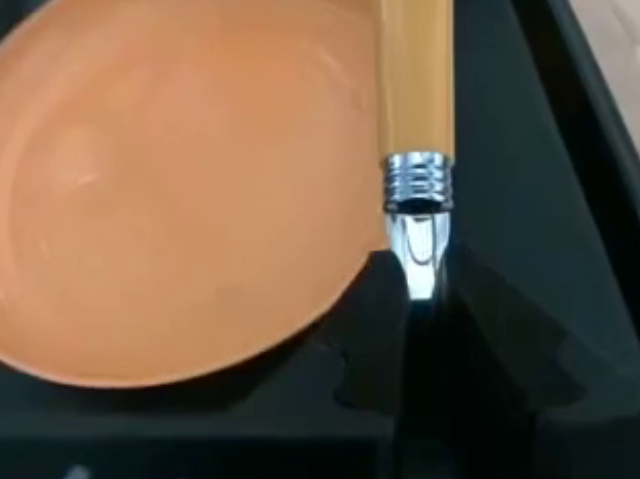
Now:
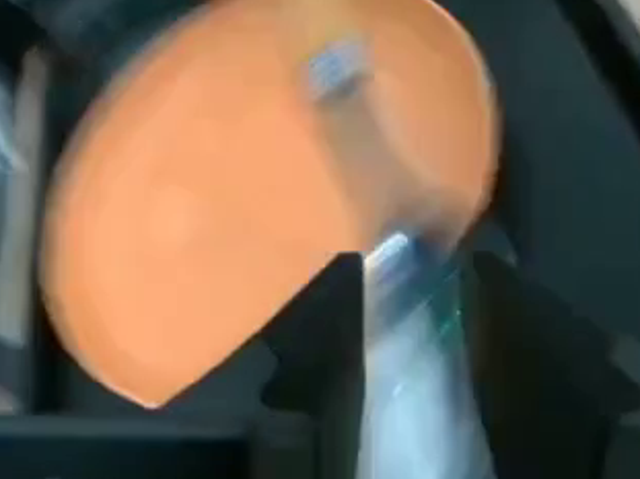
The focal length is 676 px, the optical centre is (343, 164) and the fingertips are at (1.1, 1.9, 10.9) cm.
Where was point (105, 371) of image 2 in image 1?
out of view
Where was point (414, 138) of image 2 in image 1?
[349, 137]
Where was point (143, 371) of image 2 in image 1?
[16, 329]
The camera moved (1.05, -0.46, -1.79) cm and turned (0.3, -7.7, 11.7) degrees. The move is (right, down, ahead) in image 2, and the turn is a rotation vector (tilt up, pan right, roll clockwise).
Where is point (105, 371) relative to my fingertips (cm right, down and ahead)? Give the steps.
Match in image 1: out of view, so can't triangulate
Depth: about 30.6 cm
Right of the camera = (x - centre x) * depth / focal length = (105 - 343) * 30.6 / 676 = -10.8 cm
Down from the camera = (y - centre y) * depth / focal length = (371 - 164) * 30.6 / 676 = 9.4 cm
From the fingertips = (right, down, depth) - fingertips = (-10.8, 9.4, 30.6) - (1.1, 1.9, 10.9) = (-11.9, 7.5, 19.7) cm
Between the fingers? no
